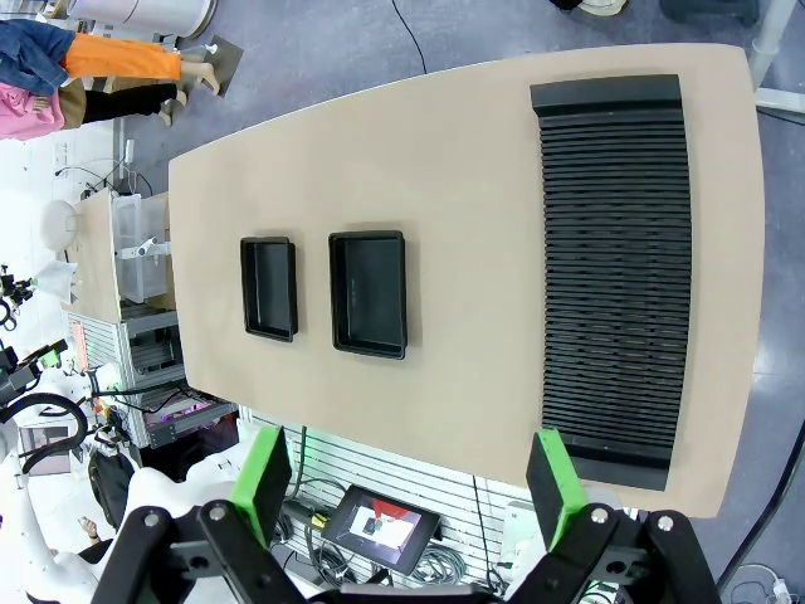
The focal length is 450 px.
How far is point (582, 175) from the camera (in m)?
0.48
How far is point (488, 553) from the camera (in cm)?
82.6
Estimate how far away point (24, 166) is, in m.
2.33
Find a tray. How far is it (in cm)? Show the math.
Location: (367, 258)
Endpoints: (366, 231), (369, 355)
Size in pixels = sqrt((369 - 366)**2 + (355 - 231)**2) = 124 px
Actual size ~ 19.0 cm
Depth = focal length * actual size / size in pixels = 450 * 19.0 / 124 = 69.0 cm
